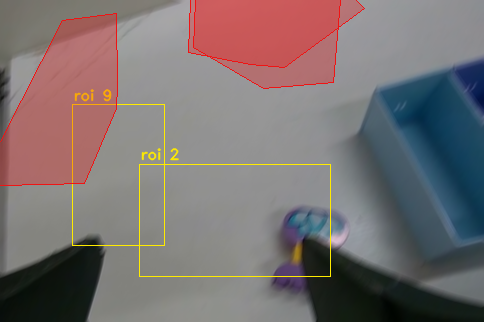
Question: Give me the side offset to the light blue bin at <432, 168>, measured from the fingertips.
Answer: right by 24.6 cm

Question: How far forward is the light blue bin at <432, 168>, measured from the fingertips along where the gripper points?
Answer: approx. 17.7 cm

